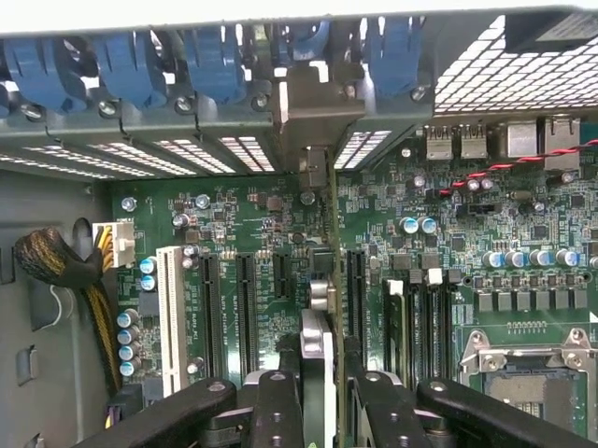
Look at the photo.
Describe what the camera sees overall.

The view looks down into an open computer case with a green circuit board covered in slots, connectors and small components. Blue plastic latches and vented metal slot covers run along the top, and a bundle of cables sits at the left. Dark gripper parts reach in from the bottom, around a card standing upright near the middle.

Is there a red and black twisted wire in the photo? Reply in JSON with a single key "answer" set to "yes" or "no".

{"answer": "yes"}

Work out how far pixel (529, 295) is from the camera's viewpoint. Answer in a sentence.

From the lens, pixel (529, 295) is about 197 mm away.

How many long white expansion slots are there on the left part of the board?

Just one

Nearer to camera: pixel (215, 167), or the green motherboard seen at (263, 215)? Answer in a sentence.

In this photo, of pixel (215, 167) and the green motherboard seen at (263, 215), the one closer to the camera is pixel (215, 167).

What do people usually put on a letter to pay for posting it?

A postage stamp

